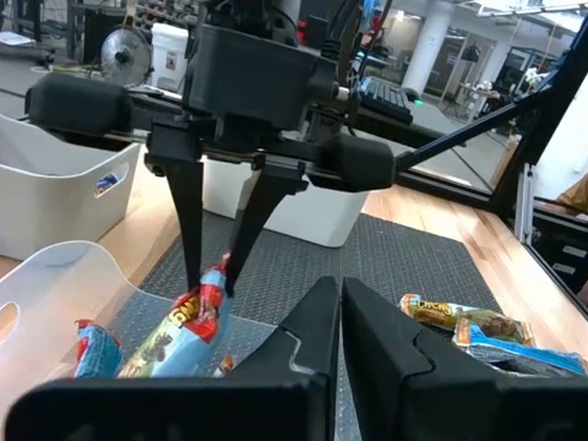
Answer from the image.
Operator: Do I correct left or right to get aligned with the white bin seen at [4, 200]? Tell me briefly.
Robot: Left!
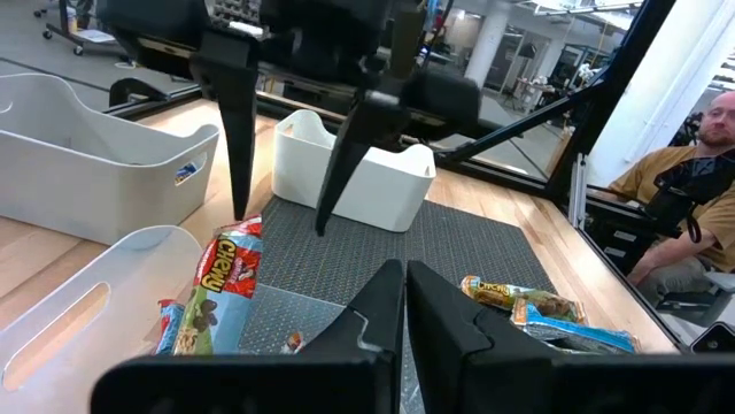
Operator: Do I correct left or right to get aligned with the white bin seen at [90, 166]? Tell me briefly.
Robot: Left!
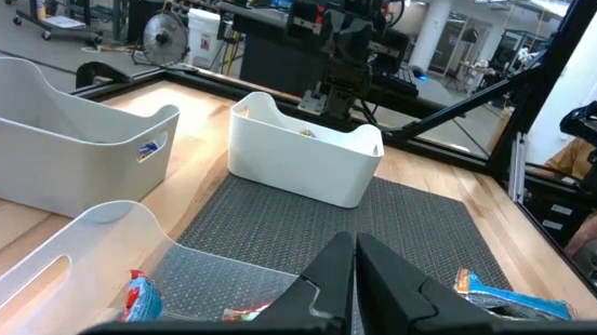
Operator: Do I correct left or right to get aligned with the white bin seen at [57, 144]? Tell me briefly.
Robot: Left!
